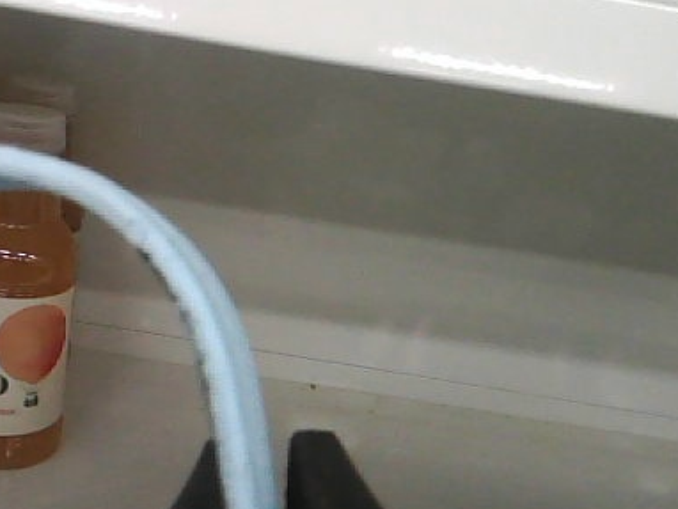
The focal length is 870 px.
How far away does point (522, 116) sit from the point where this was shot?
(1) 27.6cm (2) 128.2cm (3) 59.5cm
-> (3)
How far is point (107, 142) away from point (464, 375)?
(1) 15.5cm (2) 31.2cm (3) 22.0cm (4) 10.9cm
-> (2)
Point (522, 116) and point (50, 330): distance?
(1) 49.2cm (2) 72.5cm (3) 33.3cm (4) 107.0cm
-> (3)
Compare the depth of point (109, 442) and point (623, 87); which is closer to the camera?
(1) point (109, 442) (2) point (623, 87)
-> (2)
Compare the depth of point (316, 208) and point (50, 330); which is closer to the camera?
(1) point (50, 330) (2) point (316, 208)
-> (1)
